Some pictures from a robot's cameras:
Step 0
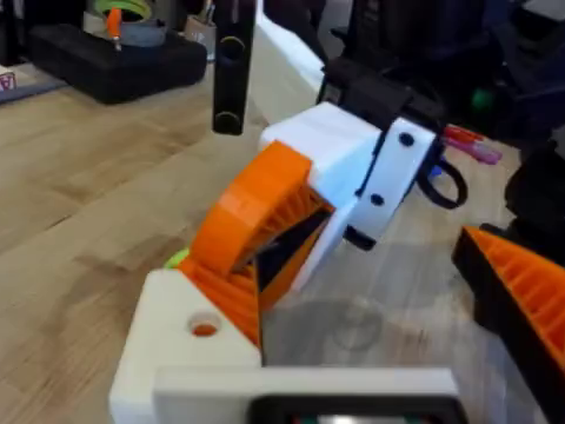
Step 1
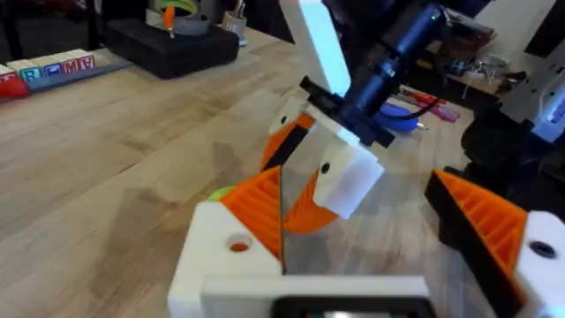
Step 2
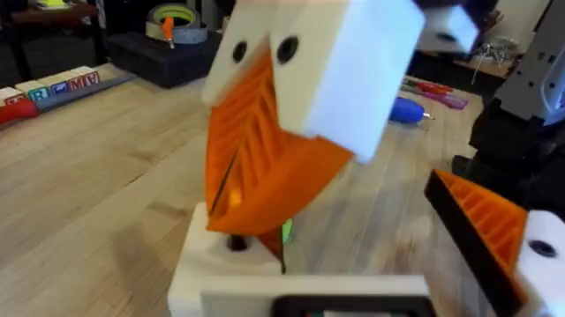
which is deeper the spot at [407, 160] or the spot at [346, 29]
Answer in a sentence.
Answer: The spot at [407, 160] is deeper.
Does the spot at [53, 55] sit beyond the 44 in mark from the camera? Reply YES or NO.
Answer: YES
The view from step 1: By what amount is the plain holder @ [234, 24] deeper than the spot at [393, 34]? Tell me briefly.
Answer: 21.3 in farther.
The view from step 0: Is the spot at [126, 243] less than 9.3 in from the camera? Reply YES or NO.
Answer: NO
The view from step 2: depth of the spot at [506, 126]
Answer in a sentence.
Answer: The spot at [506, 126] sits about 15.3 in away.
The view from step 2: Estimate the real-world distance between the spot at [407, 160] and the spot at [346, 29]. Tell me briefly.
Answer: Just about 18.6 in.
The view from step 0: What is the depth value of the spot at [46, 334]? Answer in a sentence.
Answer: That's 11.6 in.
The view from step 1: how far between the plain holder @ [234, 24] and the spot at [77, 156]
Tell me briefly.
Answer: Estimated: 22.0 in.
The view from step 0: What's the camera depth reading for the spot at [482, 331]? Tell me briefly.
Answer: Around 16.6 in.
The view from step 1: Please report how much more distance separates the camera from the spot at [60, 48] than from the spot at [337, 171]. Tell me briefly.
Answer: Just about 84.2 in.
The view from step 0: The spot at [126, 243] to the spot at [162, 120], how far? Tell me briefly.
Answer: About 10.6 in.
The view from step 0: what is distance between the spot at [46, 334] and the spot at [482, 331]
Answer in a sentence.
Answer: I get 15.0 in.
